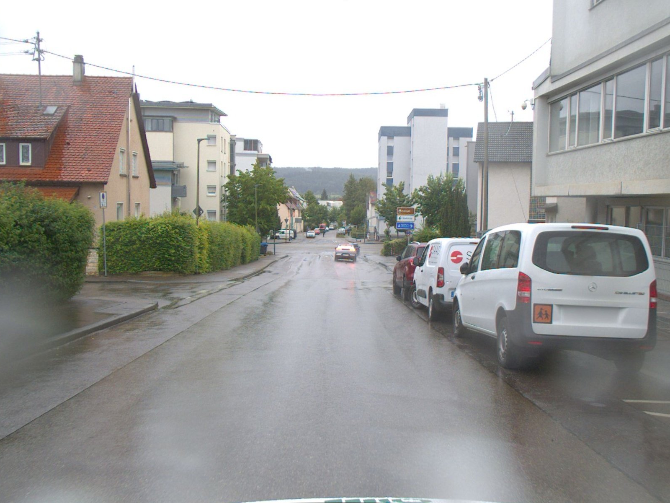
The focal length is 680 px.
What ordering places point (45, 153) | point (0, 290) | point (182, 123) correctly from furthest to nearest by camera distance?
point (182, 123), point (45, 153), point (0, 290)

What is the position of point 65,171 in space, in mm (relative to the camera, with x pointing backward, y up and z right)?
(-31123, 3485, -12349)

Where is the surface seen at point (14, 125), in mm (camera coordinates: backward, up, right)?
(-32101, 5680, -15153)

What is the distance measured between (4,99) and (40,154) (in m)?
4.45

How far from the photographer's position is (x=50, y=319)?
582 inches

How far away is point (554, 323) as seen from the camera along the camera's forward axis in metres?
8.47

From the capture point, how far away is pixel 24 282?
1328 cm

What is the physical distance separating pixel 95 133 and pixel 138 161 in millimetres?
4573

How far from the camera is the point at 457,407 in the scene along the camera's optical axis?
14.1 m

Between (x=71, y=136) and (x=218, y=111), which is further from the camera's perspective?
(x=218, y=111)

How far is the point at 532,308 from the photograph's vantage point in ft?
28.0

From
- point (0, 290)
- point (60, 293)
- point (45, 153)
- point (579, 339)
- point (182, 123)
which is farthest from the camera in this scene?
point (182, 123)

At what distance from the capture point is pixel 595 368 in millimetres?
8338

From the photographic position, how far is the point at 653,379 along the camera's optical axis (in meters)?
8.39

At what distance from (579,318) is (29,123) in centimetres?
3017

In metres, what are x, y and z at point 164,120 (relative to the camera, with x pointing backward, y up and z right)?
(-74.88, 13.78, -18.87)

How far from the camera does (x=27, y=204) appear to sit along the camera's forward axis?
1381 centimetres

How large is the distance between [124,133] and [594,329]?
30.0 m

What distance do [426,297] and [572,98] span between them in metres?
11.1

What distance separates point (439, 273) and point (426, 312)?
7.22 ft

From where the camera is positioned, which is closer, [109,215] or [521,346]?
[521,346]

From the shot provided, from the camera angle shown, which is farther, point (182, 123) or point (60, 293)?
point (182, 123)

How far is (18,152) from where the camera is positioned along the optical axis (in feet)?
102
